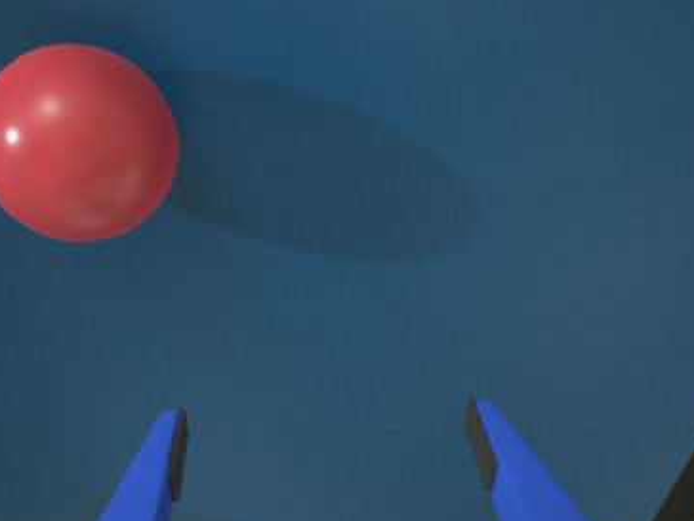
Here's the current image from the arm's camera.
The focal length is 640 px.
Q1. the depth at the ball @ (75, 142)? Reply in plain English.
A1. In camera coordinates, the ball @ (75, 142) has a depth of 18.5 centimetres.

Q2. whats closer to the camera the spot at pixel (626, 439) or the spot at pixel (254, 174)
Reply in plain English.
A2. From the camera's viewpoint, the closer of the spot at pixel (626, 439) and the spot at pixel (254, 174) is the spot at pixel (254, 174).

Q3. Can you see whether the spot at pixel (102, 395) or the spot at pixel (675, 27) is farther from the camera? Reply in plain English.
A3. Between the spot at pixel (675, 27) and the spot at pixel (102, 395), the one that lies farther from the camera is the spot at pixel (102, 395).

